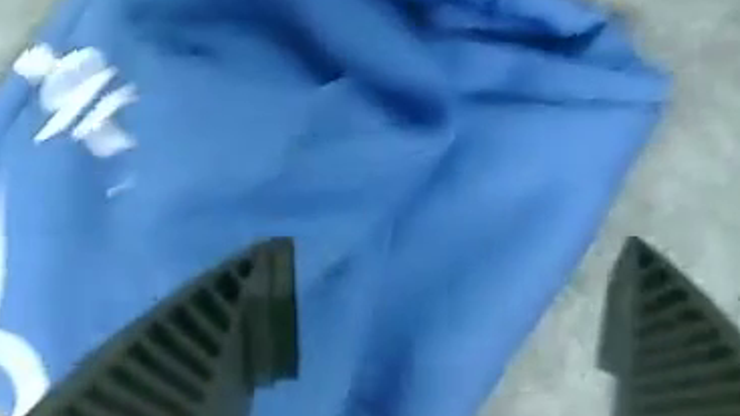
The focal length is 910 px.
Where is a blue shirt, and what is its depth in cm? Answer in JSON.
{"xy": [291, 128], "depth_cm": 19.8}
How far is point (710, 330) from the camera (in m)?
0.105
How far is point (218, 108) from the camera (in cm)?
19.9
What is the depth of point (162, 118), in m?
0.200
